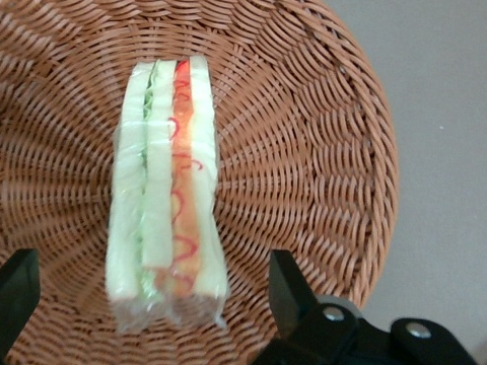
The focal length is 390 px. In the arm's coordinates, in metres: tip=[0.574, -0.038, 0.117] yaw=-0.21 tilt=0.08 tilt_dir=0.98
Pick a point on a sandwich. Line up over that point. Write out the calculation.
Sandwich: pixel (166, 196)
Going straight down, the gripper lands at: (157, 255)
Error right in the picture: about 0.004 m
Error up in the picture: about 0.022 m
Picture right, in the arm's axes = (cos(yaw), sin(yaw)) = (cos(-0.21), sin(-0.21)) = (0.978, -0.208)
Picture up, in the arm's axes = (-sin(yaw), cos(yaw)) = (0.208, 0.978)
Move = error right * picture right + error up * picture up = 0.004 * (0.978, -0.208) + 0.022 * (0.208, 0.978) = (0.008, 0.021) m
New position = tip + move = (0.574, -0.038) + (0.008, 0.021) = (0.582, -0.017) m
Length of the move = sqrt(0.008^2 + 0.021^2) = 0.022 m
Lined up before the move (within 0.02 m)? 0.022 >= 0.02, so no
